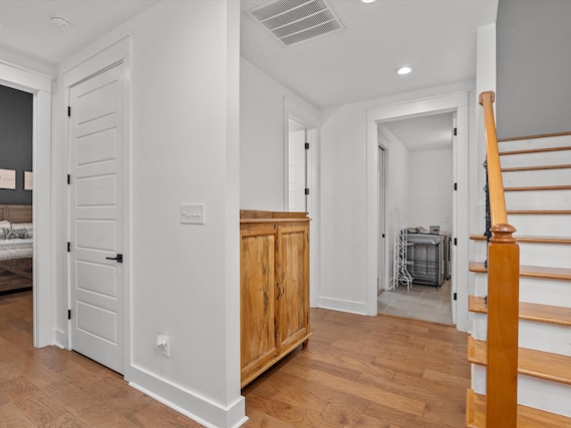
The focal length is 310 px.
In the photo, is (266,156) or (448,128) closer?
(266,156)

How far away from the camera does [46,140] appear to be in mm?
2857

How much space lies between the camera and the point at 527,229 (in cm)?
222

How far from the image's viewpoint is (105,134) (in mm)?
2442

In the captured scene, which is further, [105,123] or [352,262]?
[352,262]

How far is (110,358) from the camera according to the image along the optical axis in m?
2.41

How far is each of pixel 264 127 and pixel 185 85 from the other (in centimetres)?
132

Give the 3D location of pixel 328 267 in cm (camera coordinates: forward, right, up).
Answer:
(408, 58, -71)

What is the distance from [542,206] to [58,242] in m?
4.12

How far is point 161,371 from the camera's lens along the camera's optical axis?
2.04 m

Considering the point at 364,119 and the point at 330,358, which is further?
the point at 364,119

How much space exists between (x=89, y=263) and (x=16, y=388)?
944mm

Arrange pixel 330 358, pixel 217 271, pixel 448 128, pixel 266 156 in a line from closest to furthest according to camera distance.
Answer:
pixel 217 271, pixel 330 358, pixel 266 156, pixel 448 128

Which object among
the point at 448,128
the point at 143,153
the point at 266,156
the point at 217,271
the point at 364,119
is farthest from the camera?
the point at 448,128

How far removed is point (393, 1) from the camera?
2.06m

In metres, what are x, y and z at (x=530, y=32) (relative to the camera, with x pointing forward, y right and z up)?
(3.67, 2.97, 2.20)

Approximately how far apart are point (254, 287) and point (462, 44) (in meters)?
2.62

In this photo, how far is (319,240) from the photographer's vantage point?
13.6 feet

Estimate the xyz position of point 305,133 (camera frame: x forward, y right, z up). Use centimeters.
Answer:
(414, 27, 109)

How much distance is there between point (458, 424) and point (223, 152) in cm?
208

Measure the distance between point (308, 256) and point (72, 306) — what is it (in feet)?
7.11

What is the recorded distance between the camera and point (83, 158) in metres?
2.64

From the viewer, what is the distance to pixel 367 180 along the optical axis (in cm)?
382
